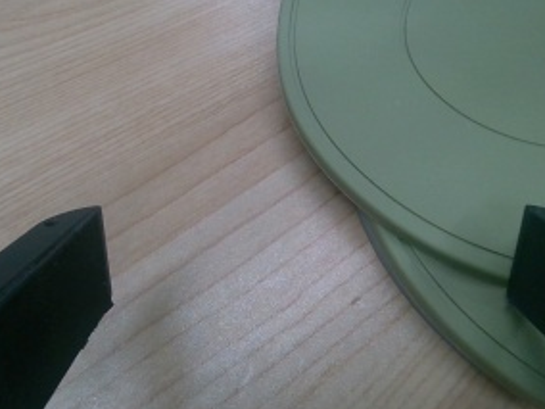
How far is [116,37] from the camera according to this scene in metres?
0.159

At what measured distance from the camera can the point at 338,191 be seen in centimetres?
12.7

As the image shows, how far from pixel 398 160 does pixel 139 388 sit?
0.086 meters

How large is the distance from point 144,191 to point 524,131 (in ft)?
0.348

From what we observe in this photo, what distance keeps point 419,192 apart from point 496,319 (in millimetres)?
31

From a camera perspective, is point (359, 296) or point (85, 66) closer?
point (359, 296)

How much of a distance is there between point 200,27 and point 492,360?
0.145 metres

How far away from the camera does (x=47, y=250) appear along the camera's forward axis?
0.070 metres

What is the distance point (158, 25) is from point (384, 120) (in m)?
0.104

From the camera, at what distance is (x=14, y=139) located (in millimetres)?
139

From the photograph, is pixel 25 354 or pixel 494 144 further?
pixel 494 144

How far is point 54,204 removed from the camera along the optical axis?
0.128 m

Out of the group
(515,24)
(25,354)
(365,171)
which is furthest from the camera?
(515,24)

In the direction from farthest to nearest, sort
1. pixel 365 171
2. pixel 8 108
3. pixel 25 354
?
pixel 8 108 > pixel 365 171 > pixel 25 354

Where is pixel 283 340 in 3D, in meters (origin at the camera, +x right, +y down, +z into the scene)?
(0.003, 0.035, 0.109)

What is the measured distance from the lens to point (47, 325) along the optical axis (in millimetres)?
69

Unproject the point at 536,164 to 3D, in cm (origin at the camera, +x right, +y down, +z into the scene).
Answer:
(6.3, -1.0, 10.0)

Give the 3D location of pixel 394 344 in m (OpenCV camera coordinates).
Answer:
(0.031, 0.036, 0.107)

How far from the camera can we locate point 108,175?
0.433 feet

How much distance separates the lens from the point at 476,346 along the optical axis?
0.097m

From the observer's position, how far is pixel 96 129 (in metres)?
0.140

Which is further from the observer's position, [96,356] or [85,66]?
[85,66]

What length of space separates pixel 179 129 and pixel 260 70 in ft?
0.121
